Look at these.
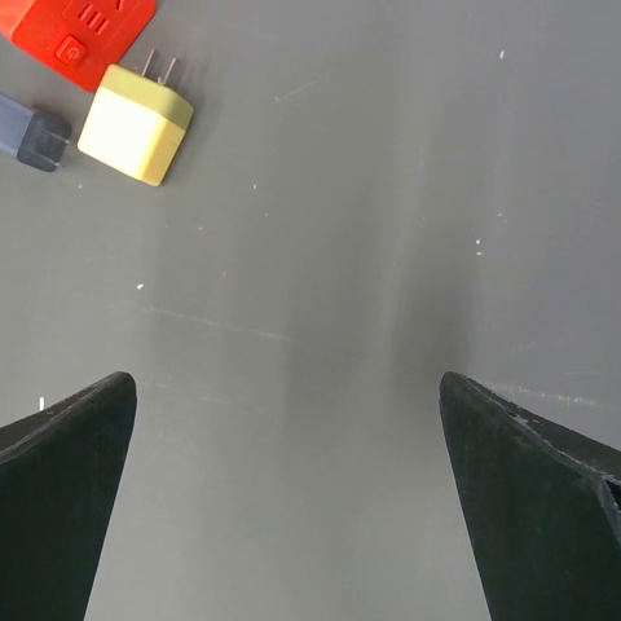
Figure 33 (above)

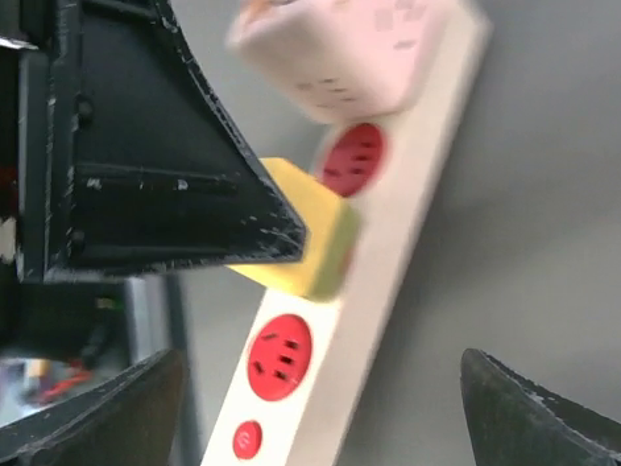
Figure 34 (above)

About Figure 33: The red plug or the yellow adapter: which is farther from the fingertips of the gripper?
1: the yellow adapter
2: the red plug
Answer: 2: the red plug
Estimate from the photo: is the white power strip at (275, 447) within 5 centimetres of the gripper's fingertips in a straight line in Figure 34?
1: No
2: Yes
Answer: 1: No
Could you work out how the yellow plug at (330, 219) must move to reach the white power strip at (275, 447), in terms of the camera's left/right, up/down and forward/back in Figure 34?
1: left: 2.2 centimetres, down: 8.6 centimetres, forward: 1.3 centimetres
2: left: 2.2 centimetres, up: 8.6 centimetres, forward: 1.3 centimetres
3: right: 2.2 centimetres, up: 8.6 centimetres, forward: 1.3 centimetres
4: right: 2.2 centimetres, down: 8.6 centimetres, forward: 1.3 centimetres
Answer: 1: left: 2.2 centimetres, down: 8.6 centimetres, forward: 1.3 centimetres
